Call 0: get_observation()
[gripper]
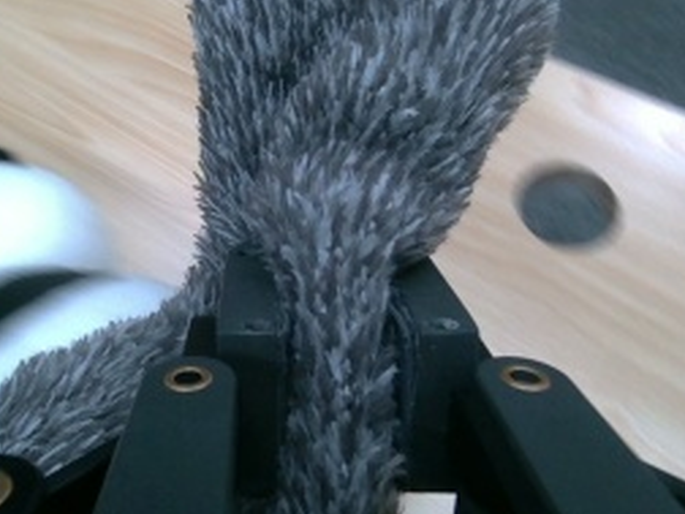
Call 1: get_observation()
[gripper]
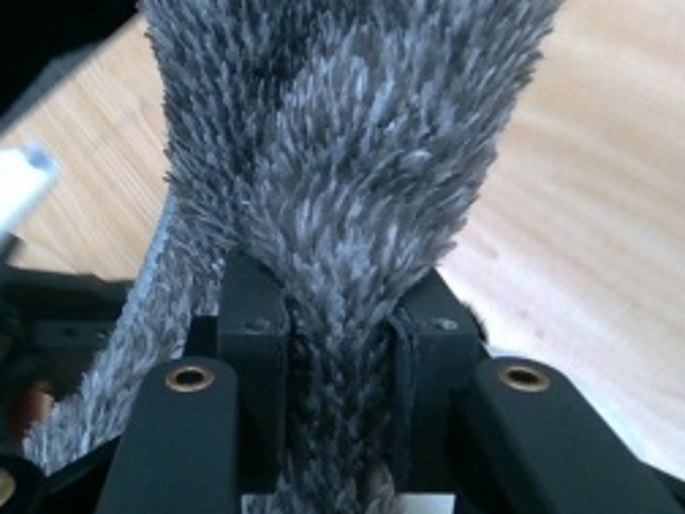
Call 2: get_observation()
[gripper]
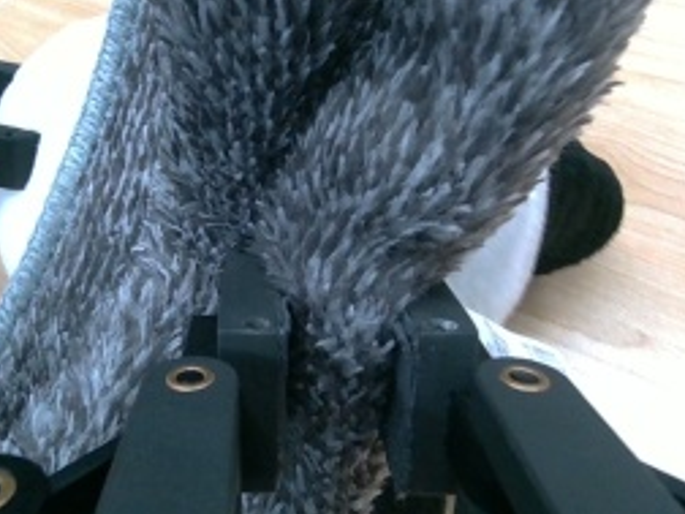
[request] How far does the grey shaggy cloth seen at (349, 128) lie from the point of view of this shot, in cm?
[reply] 8
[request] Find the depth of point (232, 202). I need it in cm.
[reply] 10
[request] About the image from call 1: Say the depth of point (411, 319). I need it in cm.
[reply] 8
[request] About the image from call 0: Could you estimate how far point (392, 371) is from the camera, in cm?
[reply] 8
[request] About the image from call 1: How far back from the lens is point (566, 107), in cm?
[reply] 30
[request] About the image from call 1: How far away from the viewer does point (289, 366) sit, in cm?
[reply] 9
